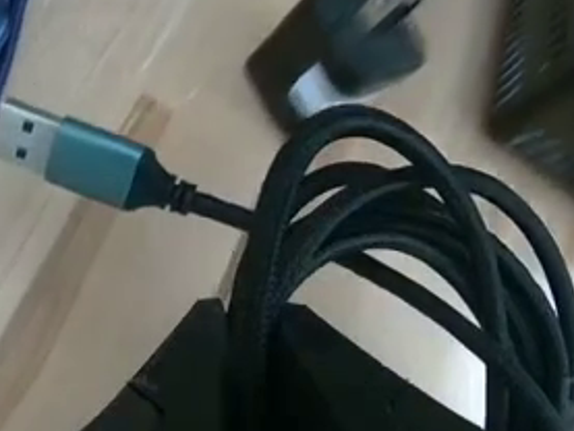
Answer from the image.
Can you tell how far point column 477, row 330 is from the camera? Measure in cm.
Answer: That's 12.9 cm.
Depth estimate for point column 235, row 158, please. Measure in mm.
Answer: The depth is 198 mm.
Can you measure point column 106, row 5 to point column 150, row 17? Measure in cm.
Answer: Looks like 1.3 cm.
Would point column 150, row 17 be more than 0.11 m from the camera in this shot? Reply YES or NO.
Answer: YES.
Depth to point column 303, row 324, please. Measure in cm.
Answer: It's about 9.5 cm away.
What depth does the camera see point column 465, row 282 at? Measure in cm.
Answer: The camera is 12.6 cm from point column 465, row 282.
